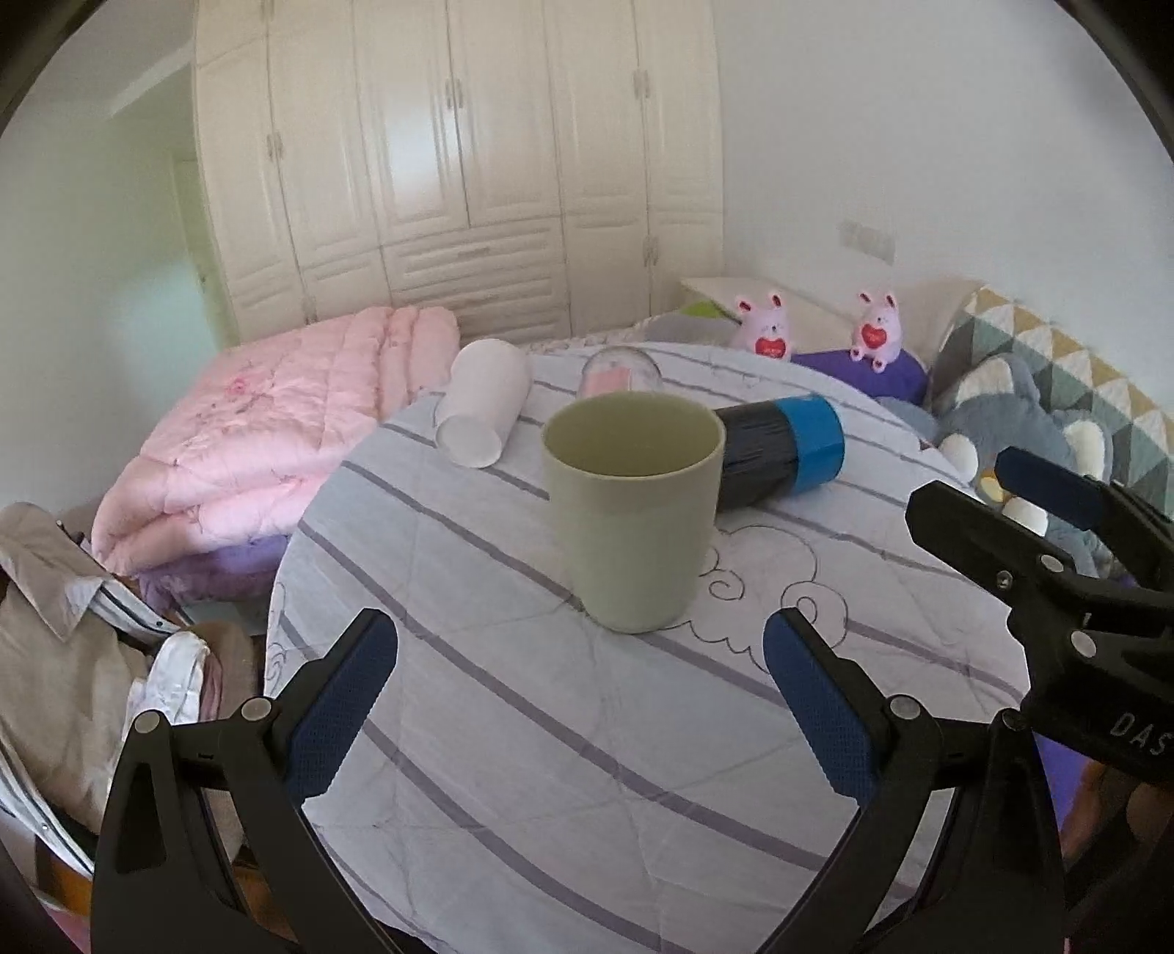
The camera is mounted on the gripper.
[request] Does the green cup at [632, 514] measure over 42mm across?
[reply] yes
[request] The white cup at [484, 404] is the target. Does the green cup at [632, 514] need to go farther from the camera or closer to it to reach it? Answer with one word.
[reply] farther
